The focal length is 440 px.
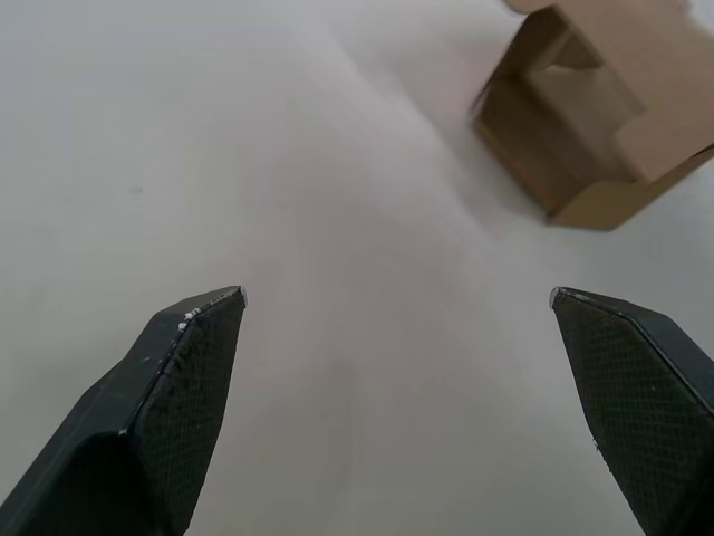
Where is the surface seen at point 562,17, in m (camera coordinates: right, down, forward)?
(0.077, -0.094, 0.163)

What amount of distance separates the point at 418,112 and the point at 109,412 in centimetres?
17.7

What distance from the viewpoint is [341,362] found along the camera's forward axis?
0.421 feet

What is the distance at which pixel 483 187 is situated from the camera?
0.611ft

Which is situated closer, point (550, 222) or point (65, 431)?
point (65, 431)

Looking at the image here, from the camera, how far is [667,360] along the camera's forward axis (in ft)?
0.207

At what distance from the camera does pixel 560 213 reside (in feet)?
0.571

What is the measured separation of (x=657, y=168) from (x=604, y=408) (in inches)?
4.24

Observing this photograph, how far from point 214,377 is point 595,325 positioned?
0.072 m

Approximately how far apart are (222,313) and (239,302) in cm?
1.1

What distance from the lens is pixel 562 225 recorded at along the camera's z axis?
0.598 ft

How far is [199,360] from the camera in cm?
7.3

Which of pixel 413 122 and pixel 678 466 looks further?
pixel 413 122

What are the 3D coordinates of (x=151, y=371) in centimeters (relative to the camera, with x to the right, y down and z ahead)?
(-2.9, 1.5, 6.1)

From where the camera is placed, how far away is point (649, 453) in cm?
6.6

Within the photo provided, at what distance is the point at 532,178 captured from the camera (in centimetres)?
17.9

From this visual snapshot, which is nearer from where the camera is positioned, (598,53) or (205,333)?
(205,333)

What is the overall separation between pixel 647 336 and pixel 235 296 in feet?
0.247

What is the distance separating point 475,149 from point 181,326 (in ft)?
0.533

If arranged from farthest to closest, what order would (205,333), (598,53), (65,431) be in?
(598,53), (205,333), (65,431)

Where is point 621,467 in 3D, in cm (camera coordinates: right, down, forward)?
(4.4, 3.4, 7.3)

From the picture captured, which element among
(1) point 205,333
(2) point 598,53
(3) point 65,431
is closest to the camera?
(3) point 65,431

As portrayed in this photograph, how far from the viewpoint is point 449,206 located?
6.97 inches
